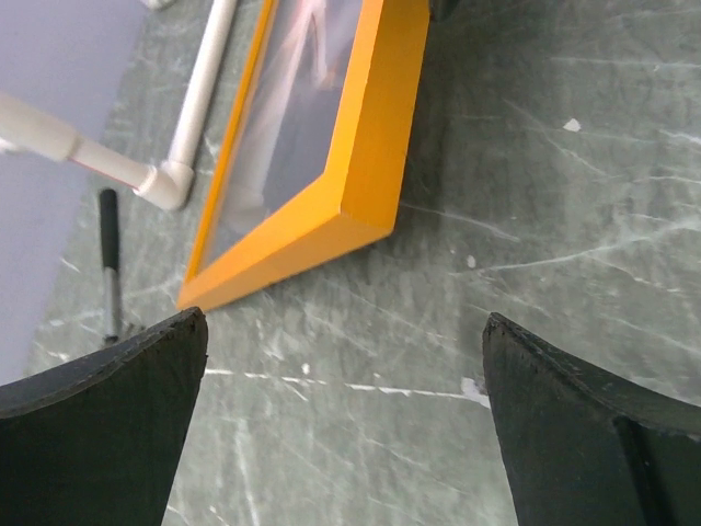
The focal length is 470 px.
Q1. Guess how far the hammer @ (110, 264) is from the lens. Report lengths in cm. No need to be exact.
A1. 54 centimeters.

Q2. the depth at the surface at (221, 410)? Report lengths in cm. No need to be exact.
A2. 38 centimeters.

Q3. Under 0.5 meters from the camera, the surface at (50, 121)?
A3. Yes.

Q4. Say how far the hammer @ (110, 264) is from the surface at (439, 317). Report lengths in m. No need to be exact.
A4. 0.41 meters.

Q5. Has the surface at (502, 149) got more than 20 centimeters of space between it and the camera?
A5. Yes.

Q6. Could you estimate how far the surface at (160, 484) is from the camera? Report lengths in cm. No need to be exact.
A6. 12 centimeters.

